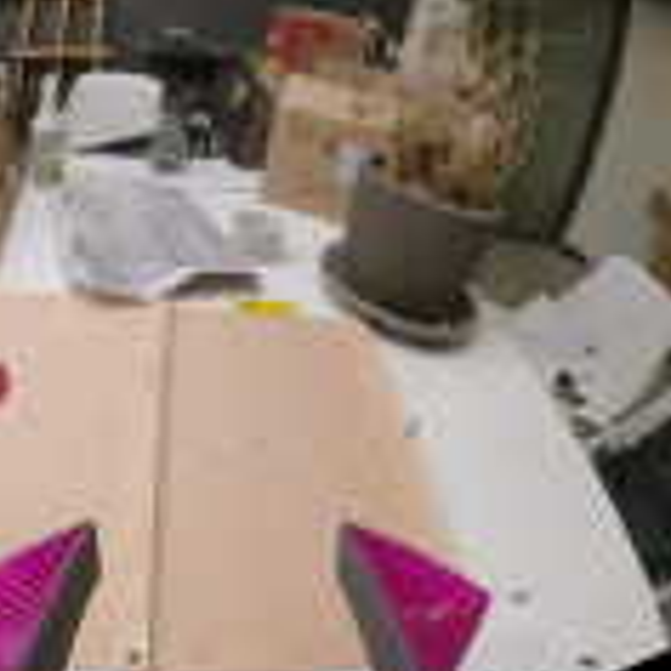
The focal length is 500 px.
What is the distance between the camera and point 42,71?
189.5 centimetres

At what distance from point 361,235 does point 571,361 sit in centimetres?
94.9

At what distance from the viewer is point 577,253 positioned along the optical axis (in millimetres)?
4148

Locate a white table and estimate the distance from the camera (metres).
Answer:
(497, 480), 0.546 metres

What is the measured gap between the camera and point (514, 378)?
0.74 metres

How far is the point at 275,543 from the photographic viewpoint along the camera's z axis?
40.0 centimetres

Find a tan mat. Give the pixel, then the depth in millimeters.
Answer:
(184,452), 448 millimeters

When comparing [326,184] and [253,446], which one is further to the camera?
[326,184]

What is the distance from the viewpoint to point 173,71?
2059 millimetres

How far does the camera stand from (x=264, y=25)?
7.092ft

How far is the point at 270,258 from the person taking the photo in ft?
2.60

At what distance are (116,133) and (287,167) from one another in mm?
1019

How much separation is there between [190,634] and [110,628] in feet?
0.20

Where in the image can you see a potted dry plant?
(423, 235)

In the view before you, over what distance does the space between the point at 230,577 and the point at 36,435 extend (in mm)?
227

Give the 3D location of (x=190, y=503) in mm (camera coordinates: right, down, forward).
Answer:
(-122, 148, 405)

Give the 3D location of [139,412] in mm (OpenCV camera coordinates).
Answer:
(-194, 78, 467)

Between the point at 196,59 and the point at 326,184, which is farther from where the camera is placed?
the point at 196,59

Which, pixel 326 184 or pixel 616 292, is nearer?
pixel 326 184

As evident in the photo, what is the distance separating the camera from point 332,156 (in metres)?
0.93
